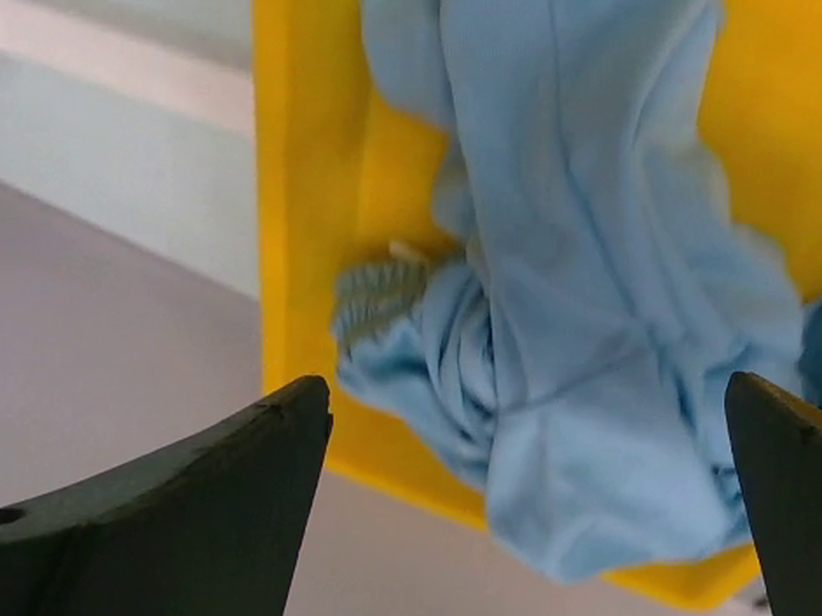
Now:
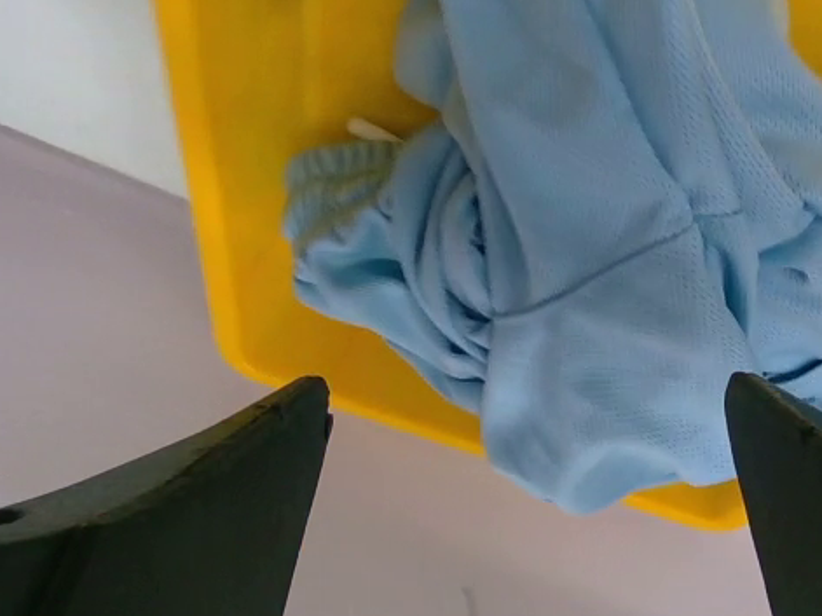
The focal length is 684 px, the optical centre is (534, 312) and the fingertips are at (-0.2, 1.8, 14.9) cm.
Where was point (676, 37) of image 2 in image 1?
[636, 215]
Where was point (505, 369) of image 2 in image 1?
[505, 454]
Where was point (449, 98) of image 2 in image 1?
[471, 239]
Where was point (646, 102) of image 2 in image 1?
[615, 257]
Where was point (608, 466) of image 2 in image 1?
[589, 541]
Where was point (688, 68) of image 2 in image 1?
[645, 236]
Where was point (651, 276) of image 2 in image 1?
[619, 386]
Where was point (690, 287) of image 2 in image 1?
[648, 396]
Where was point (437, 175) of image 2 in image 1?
[459, 297]
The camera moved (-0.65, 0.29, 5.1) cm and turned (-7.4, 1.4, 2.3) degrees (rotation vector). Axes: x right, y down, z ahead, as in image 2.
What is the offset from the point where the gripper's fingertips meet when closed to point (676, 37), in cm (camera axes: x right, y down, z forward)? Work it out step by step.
Same point in image 1: (636, 215)
Lens distortion: small
Corrected for the turn = (636, 215) rotated by (7.4, -1.4, -2.3) degrees = (616, 119)
Parallax in y = 119 - 37 = 82 px
Pixels from centre = 119 - 312 = -193 px
Depth = (focal length * move down - pixels from centre * move ahead) / parallax = (684 * 0.29 - (-193) * 5.1) / 82 = (198.36 - (-984.3)) / 82 = 1182.66 / 82 = 14.4 cm
Right of the camera = (x - centre x) * depth / focal length = (676 - 534) * 14.4 / 684 = 3.0 cm
Down from the camera = (y - centre y) * depth / focal length = (37 - 312) * 14.4 / 684 = -5.8 cm
Offset = (right, down, depth) - fingertips = (3.0, -5.8, 14.4) - (-0.2, 1.8, 14.9) = (3.2, -7.6, -0.5) cm
Would closing now pinch that exact spot? no
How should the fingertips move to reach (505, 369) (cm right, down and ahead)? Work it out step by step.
Same point in image 1: (505, 454)
Lens distortion: small
Corrected for the turn = (505, 454) rotated by (7.4, -1.4, -2.3) degrees = (493, 365)
Parallax in x = 493 - 505 = -12 px
Pixels from centre = 493 - 534 = -41 px
Depth = (focal length * move right - pixels from centre * move ahead) / parallax = (684 * (-0.65) - (-41) * 5.1) / (-12) = (-444.6 - (-209.1)) / (-12) = -235.5 / (-12) = 19.6 cm
Right of the camera = (x - centre x) * depth / focal length = (505 - 534) * 19.6 / 684 = -0.8 cm
Down from the camera = (y - centre y) * depth / focal length = (369 - 312) * 19.6 / 684 = 1.6 cm
Offset = (right, down, depth) - fingertips = (-0.8, 1.6, 19.6) - (-0.2, 1.8, 14.9) = (-0.6, -0.2, 4.7) cm
Would closing now pinch that exact spot? no
